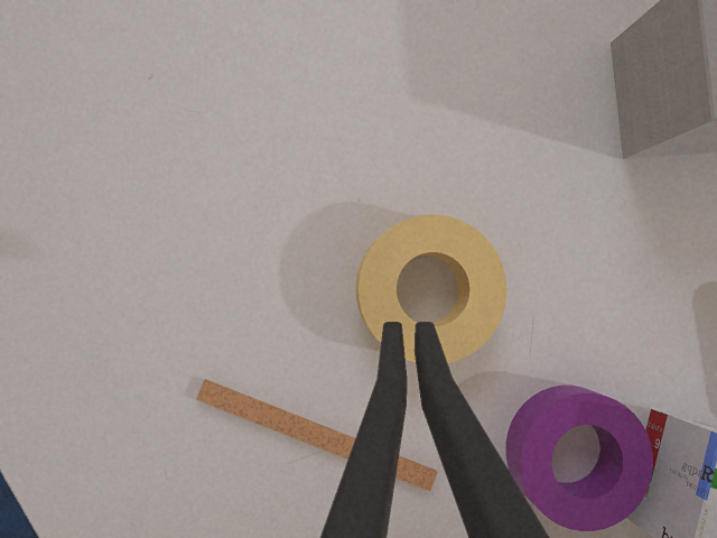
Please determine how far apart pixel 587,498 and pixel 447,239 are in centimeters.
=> 12.8 cm
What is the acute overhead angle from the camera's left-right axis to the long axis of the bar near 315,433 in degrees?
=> 22°
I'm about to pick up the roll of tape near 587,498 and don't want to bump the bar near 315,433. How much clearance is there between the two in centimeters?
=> 3.4 cm
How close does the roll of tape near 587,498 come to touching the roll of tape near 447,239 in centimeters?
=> 3.9 cm
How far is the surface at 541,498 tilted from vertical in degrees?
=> 90°
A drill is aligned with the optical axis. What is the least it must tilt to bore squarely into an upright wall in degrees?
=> 86°
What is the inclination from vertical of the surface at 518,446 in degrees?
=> 2°
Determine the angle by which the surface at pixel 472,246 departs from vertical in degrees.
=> 90°
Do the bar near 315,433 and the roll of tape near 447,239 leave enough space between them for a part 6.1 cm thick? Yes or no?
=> No
